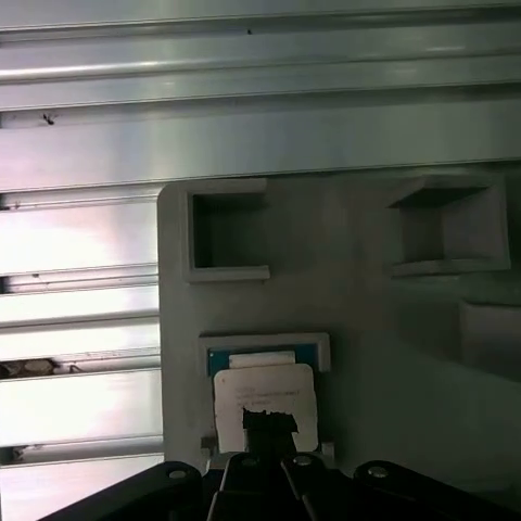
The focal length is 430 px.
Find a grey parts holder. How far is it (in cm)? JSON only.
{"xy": [454, 232], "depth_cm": 19.3}
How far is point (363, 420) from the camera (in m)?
0.20
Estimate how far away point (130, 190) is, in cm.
20.7
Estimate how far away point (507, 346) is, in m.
0.17
